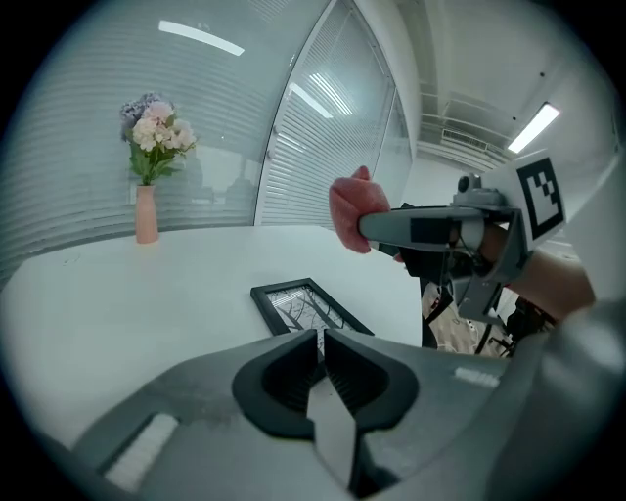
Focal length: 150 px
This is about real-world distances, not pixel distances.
Q: I'd like to know the distance between the spot at pixel (x=193, y=286) and the spot at pixel (x=358, y=226). Tell me briefly.
A: Close to 9.6 inches.
Q: I'd like to know the distance between the spot at pixel (x=247, y=273) and the spot at pixel (x=367, y=158). Tell me briefly.
A: Close to 47.8 inches.
Q: I'd like to know the distance between the spot at pixel (x=424, y=183) and the spot at pixel (x=434, y=180). Tell me briefly.
A: Close to 9.8 inches.
Q: Identify whichever of the spot at pixel (x=247, y=273) and the spot at pixel (x=202, y=331) lies farther from the camera. Answer in a sentence.
A: The spot at pixel (x=247, y=273) sits farther back.
Q: Which one is more distant from the lens: the spot at pixel (x=434, y=180) or the spot at pixel (x=193, y=286)? Answer in a sentence.
A: The spot at pixel (x=434, y=180) is the farther one.
